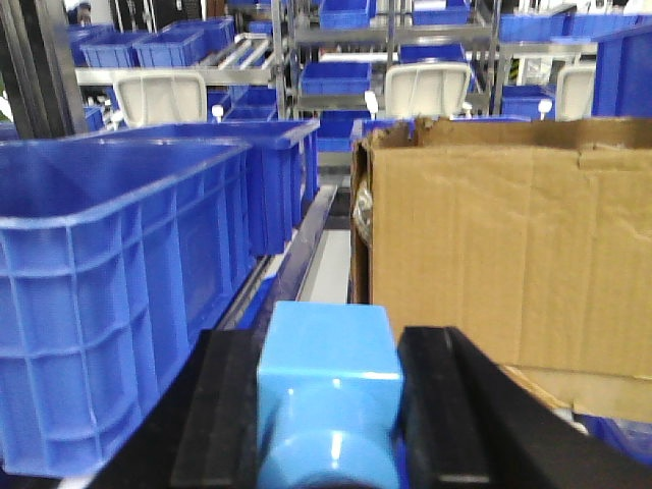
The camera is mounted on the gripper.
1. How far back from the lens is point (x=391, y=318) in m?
0.379 metres
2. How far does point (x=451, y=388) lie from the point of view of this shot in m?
0.095 metres
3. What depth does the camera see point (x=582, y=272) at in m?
0.340 metres
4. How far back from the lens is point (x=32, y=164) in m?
0.685 metres
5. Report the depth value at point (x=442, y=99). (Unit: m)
2.319 metres
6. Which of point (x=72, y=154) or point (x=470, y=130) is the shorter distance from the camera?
Point (x=470, y=130)
